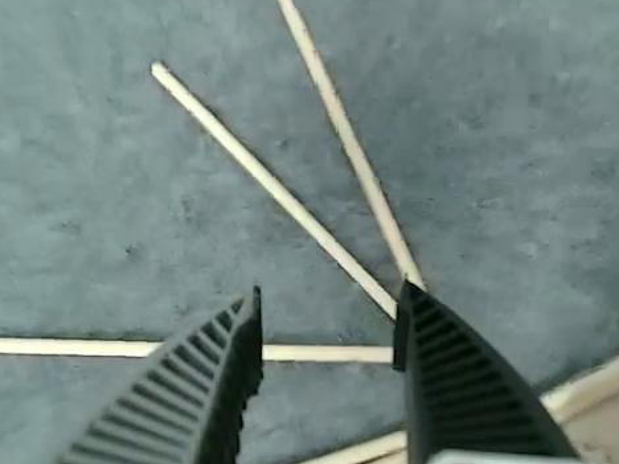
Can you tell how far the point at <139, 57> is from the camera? 20.4 cm
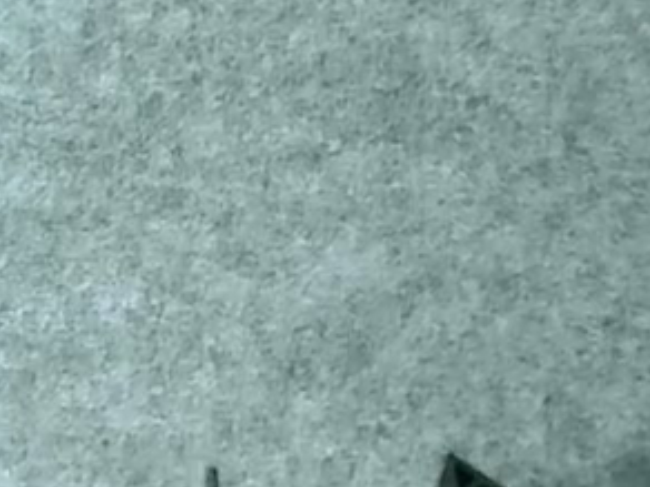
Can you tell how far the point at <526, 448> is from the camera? 16.6 cm
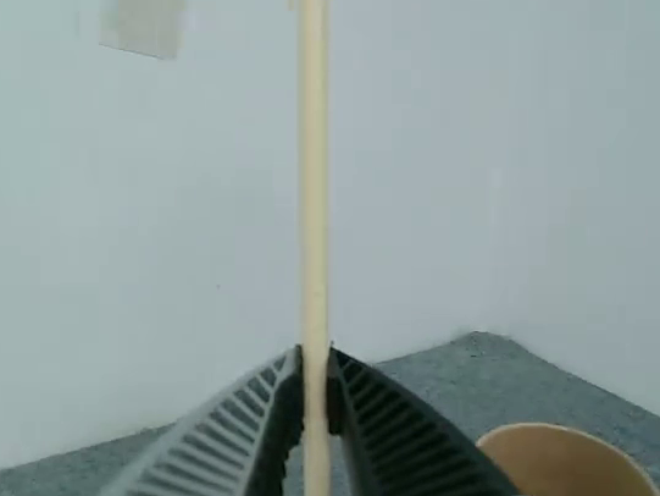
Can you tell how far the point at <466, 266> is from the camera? 75.9 cm
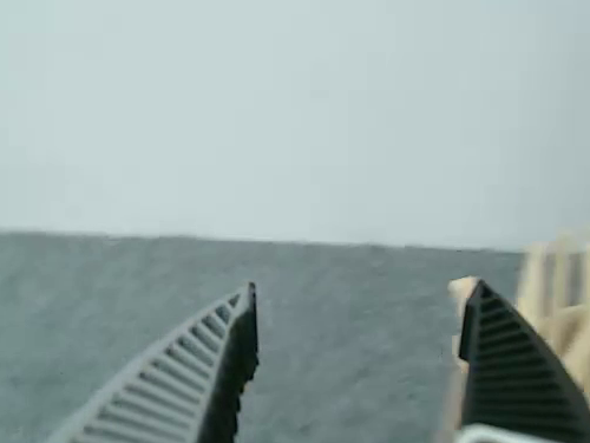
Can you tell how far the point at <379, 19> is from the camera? 44.4 cm
